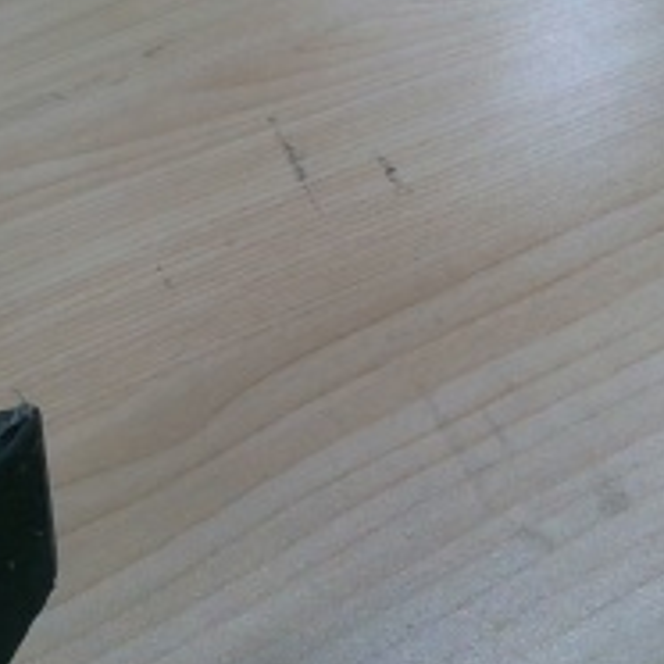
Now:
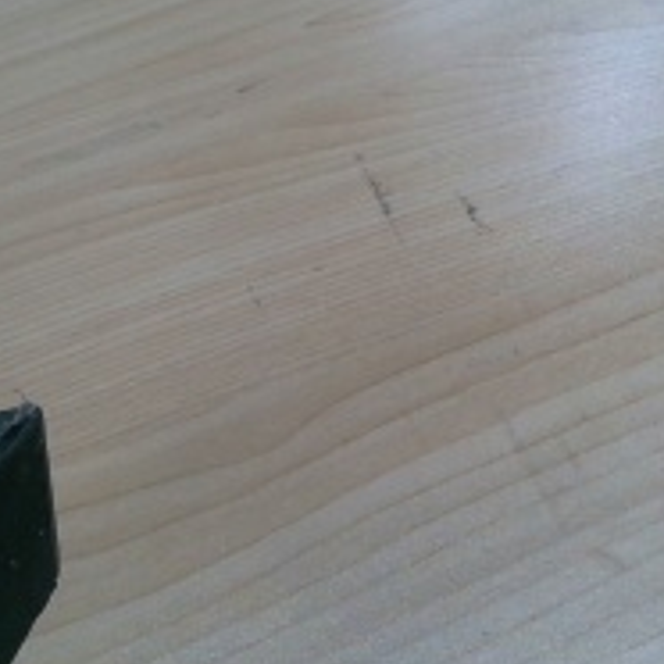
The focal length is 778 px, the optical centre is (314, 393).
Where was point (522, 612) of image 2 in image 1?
[448, 600]
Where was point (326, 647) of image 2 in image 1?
[244, 651]
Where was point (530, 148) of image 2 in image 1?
[450, 100]
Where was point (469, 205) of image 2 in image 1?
[387, 165]
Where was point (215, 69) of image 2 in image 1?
[120, 32]
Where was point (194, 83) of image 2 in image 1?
[98, 48]
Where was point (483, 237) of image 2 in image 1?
[403, 199]
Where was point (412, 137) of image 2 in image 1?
[327, 95]
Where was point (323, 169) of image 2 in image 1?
[234, 134]
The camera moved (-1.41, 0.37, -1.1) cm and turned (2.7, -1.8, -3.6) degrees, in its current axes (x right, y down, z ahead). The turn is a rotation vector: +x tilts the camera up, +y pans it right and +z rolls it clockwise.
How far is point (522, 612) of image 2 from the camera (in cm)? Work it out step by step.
Same point in image 1: (448, 600)
Lens distortion: small
With the camera's turn undone = (448, 600) rotated by (-2.7, 1.8, 3.6) degrees = (461, 650)
Disparity in x = 461 - 522 = -61 px
Pixels from centre = 461 - 314 = 147 px
Depth = (focal length * move right - pixels from centre * move ahead) / disparity = (778 * (-1.41) - 147 * (-1.1)) / (-61) = (-1096.98 - (-161.7)) / (-61) = -935.28 / (-61) = 15.3 cm
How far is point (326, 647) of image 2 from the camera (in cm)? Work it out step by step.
Same point in image 1: (244, 651)
Lens distortion: small
With the camera's turn undone = (244, 651) rotated by (-2.7, 1.8, 3.6) degrees = (250, 687)
Disparity in x = 250 - 326 = -76 px
Pixels from centre = 250 - 314 = -64 px
Depth = (focal length * move right - pixels from centre * move ahead) / disparity = (778 * (-1.41) - (-64) * (-1.1)) / (-76) = (-1096.98 - 70.4) / (-76) = -1167.38 / (-76) = 15.4 cm
